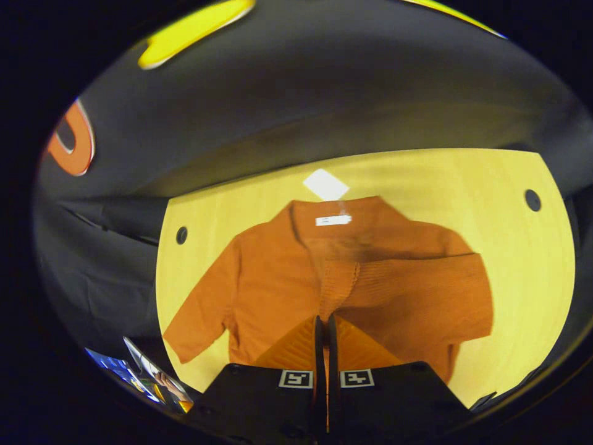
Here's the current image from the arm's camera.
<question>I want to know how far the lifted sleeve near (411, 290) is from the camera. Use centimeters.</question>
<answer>23.1 cm</answer>
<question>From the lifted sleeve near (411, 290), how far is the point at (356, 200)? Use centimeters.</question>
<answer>18.7 cm</answer>
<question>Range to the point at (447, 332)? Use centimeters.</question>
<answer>18.3 cm</answer>
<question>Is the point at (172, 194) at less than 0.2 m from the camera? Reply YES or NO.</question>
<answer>NO</answer>
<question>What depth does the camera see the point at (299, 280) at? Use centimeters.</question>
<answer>30.5 cm</answer>
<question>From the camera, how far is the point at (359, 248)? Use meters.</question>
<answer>0.295 m</answer>
